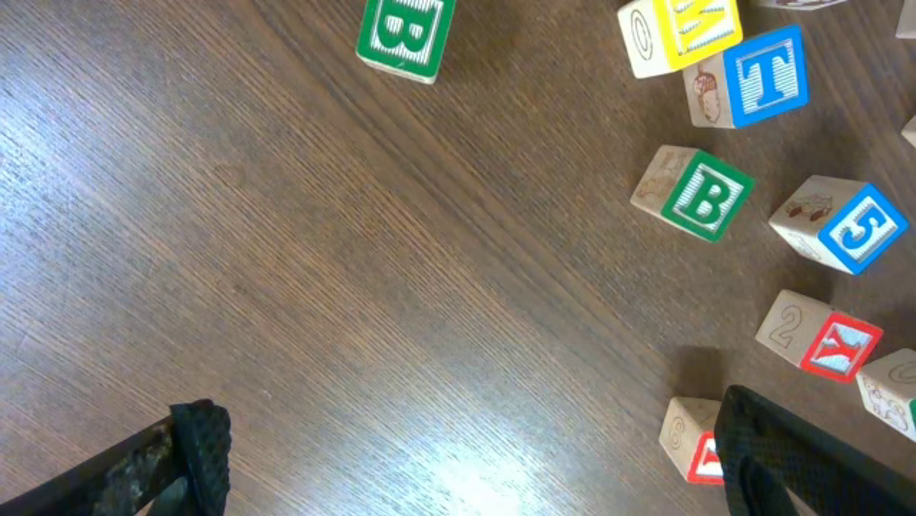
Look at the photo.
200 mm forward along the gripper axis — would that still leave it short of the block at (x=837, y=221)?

no

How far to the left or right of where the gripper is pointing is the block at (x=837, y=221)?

163 mm right, roughly.

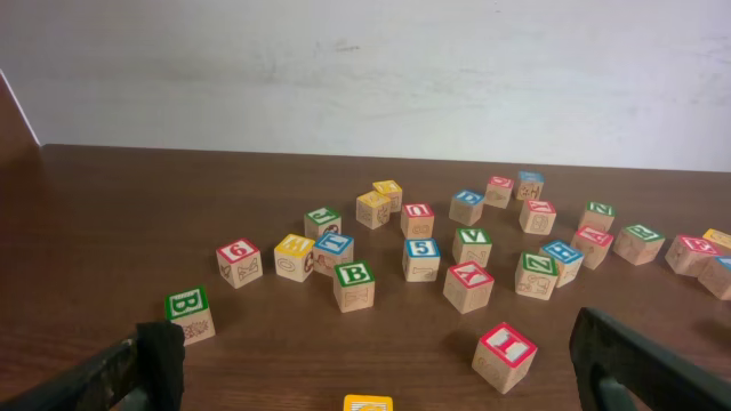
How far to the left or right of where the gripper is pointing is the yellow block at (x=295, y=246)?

67 mm left, roughly.

